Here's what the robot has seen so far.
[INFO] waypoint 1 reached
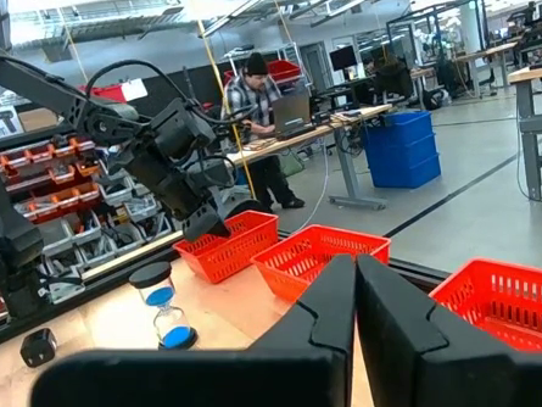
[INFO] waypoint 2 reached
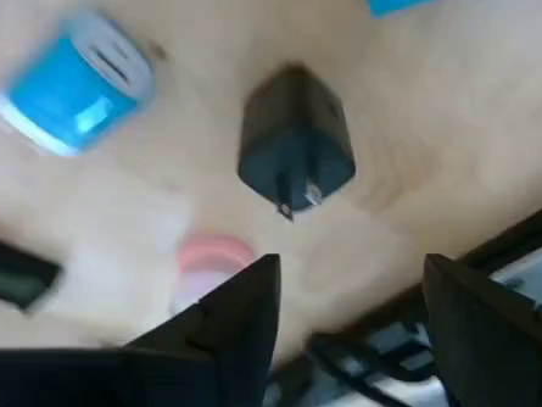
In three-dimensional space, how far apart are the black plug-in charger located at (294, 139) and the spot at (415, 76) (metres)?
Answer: 0.06
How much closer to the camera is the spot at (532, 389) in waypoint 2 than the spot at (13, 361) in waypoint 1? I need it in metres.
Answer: 0.52
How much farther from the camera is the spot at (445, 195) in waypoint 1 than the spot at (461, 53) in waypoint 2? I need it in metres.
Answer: 2.58
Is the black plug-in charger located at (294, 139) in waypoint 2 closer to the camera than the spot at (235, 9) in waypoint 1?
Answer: yes
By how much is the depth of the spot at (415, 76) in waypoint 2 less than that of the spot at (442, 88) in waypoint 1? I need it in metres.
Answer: 4.75
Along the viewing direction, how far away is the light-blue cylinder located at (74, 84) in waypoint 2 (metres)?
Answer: 0.12
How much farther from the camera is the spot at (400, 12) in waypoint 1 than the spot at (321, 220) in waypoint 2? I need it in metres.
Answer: 4.65
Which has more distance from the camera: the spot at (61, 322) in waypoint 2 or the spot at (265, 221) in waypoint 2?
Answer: spot at (61, 322) in waypoint 2
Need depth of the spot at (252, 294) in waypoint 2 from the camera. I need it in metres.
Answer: 0.08
